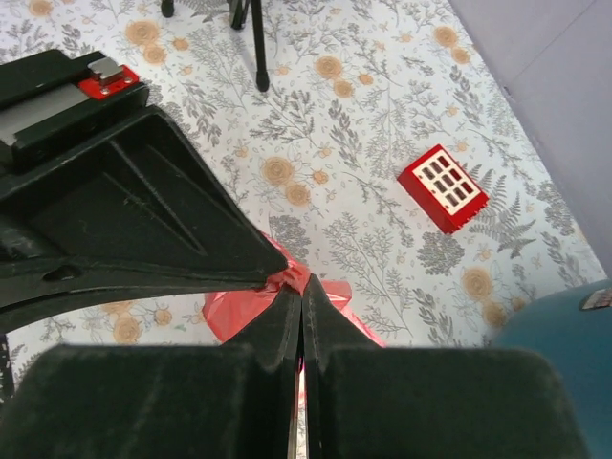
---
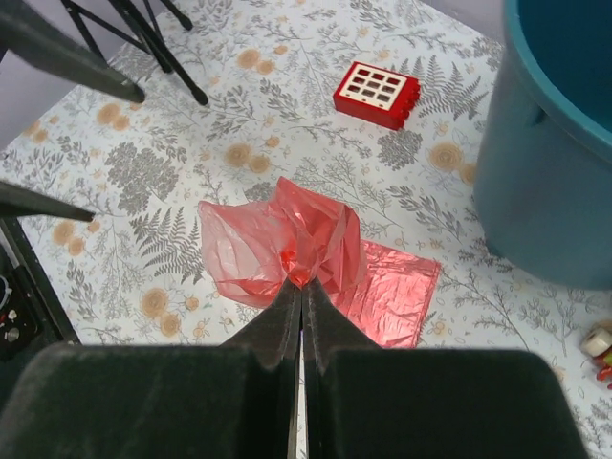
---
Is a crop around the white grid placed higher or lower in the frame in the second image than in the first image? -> higher
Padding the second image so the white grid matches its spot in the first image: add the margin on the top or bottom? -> top
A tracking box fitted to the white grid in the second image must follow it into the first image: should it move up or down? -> down
